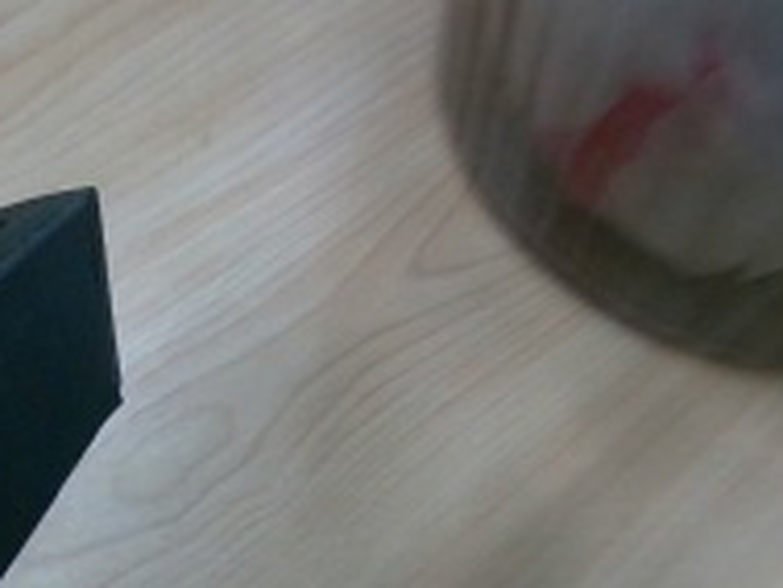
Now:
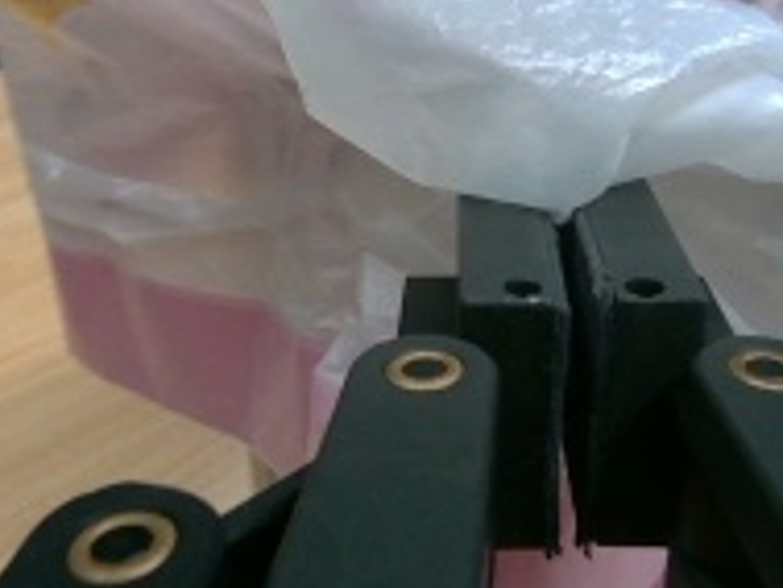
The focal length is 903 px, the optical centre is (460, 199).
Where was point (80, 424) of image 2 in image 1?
out of view
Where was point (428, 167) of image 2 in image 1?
out of view
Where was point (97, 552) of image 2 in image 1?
on the gripper
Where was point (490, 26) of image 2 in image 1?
out of view
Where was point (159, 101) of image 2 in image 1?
out of view
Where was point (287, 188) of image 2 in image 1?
out of view
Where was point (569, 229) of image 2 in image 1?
out of view
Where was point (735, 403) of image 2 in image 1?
on the gripper
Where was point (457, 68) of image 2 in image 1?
out of view
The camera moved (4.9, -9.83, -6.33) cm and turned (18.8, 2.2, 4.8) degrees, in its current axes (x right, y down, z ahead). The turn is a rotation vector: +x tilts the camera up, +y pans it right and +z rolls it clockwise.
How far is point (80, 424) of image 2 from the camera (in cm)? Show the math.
Same point in image 1: out of view, so can't triangulate
Depth ≈ 36.7 cm
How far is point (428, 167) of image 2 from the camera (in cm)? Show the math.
Same point in image 1: out of view, so can't triangulate
Depth ≈ 11.1 cm
